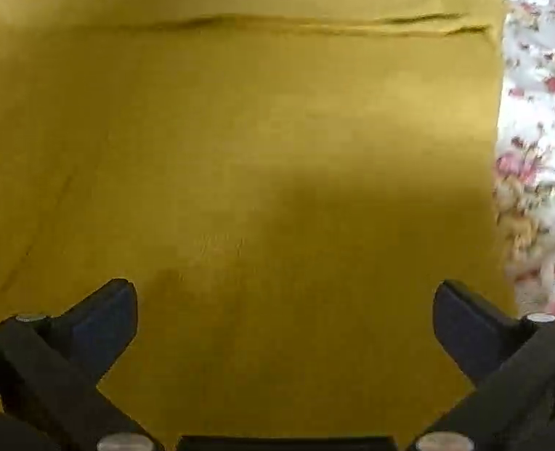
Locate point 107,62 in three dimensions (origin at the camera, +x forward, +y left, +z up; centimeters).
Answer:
(29.3, 10.0, 9.3)

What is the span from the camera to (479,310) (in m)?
0.112

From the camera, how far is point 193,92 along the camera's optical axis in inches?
10.53

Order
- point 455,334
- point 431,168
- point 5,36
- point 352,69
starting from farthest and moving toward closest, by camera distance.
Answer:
point 5,36 > point 352,69 > point 431,168 > point 455,334

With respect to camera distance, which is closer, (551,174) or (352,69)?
(551,174)

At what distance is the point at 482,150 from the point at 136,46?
0.673 ft

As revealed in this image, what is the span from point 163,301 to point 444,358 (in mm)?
94

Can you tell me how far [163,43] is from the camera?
1.006 ft

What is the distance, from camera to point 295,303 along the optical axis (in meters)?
0.180

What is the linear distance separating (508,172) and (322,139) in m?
0.088

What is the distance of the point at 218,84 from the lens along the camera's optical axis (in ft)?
0.889

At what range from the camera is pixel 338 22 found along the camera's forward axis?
304 mm

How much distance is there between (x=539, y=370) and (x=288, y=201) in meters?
0.145

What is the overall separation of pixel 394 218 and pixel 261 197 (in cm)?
5.3

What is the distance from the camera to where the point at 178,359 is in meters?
0.165

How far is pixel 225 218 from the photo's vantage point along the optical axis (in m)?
0.206

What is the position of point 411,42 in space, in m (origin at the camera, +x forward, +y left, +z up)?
(0.290, -0.077, 0.103)

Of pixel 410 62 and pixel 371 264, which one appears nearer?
pixel 371 264

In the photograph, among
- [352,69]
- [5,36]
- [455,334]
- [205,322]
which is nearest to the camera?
[455,334]

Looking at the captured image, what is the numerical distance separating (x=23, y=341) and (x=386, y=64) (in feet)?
0.796

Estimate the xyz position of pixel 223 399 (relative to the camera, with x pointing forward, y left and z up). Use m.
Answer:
(0.156, 0.016, -0.052)

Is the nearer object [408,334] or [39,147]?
[408,334]

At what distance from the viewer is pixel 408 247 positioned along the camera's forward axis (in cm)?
19.6
